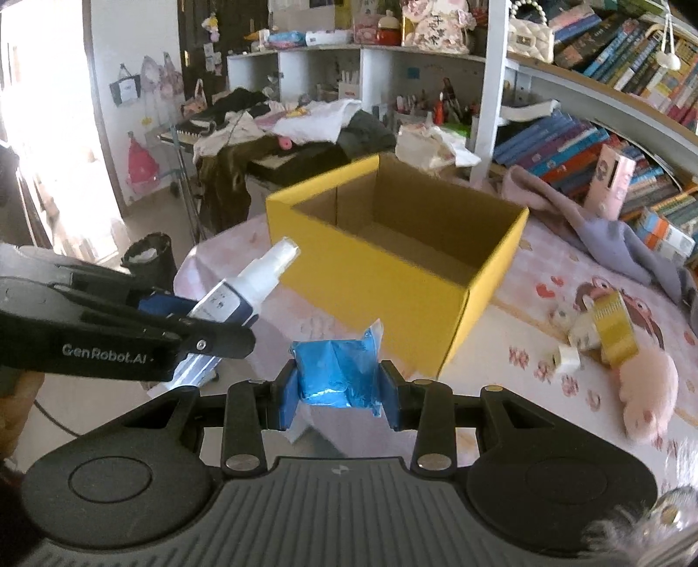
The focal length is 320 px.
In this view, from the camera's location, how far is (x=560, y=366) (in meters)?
0.288

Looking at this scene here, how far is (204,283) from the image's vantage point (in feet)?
1.581

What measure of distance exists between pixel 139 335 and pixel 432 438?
0.098 meters

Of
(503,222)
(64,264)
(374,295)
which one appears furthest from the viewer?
(503,222)

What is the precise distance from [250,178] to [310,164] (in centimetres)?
17.9

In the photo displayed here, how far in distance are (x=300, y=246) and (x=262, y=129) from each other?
24.99 inches

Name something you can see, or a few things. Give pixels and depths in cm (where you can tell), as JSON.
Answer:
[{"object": "pink plush toy", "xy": [646, 393]}, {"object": "bottle", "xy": [244, 292], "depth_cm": 18.1}, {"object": "box", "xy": [384, 288], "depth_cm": 28.2}, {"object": "crumpled blue packet", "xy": [336, 375], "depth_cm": 13.3}, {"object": "yellow tape roll", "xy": [615, 327], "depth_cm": 26.7}, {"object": "lilac cloth", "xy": [580, 223], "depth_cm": 45.9}]

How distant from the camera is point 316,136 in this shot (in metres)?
0.738

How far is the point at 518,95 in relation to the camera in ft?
2.244

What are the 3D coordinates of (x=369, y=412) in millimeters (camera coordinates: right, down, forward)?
(29, 113, 287)

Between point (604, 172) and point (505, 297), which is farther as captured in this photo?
point (604, 172)

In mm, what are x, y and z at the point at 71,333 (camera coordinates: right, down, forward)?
(-85, 13, 77)

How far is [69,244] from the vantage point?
6.052 feet

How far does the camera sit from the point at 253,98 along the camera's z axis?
2.941 ft

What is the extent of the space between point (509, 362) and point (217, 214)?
2.785 feet

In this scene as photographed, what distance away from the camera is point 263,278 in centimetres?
19.1

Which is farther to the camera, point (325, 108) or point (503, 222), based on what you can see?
point (325, 108)

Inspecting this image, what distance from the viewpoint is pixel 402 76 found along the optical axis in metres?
0.901
